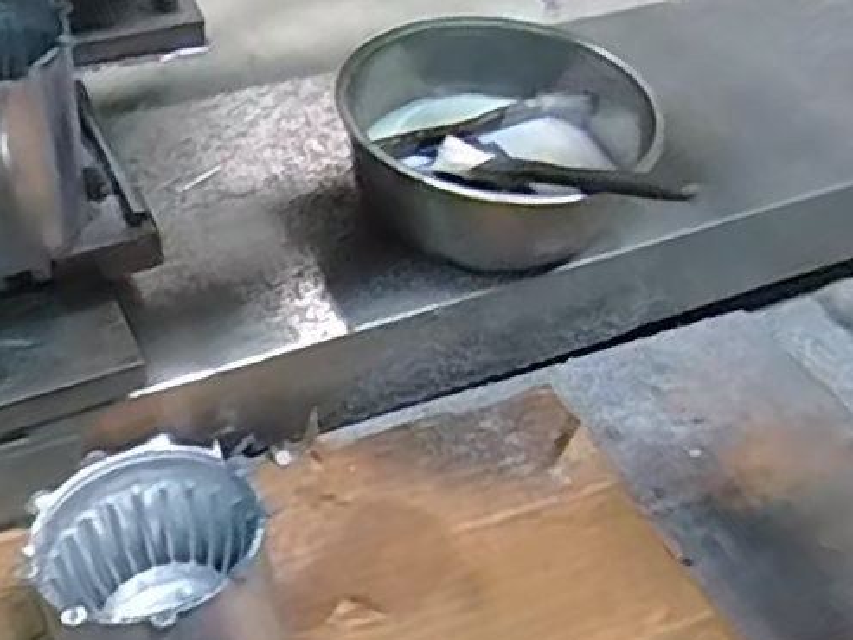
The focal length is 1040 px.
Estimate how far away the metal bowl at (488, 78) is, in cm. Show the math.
Opposite edges: (342, 125), (664, 125)
Physical span ≈ 19.8 cm
Span in pixels = 664 − 342 = 322 px
Distance = focal length × physical span ÷ span in pixels = 1040 × 19.8 ÷ 322 = 64.0 cm
